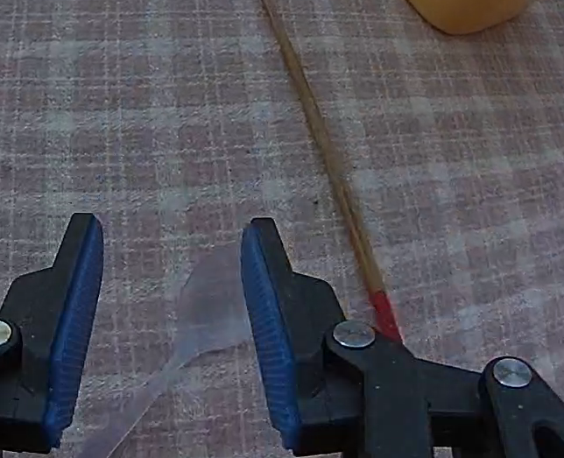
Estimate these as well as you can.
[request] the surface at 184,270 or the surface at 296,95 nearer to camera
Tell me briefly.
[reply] The surface at 184,270 is the nearer one.
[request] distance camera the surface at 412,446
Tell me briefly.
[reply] It's 6.8 cm away.
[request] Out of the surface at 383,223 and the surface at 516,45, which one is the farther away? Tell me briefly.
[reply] the surface at 516,45
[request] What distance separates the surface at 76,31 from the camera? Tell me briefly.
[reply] About 24.1 cm from the camera.
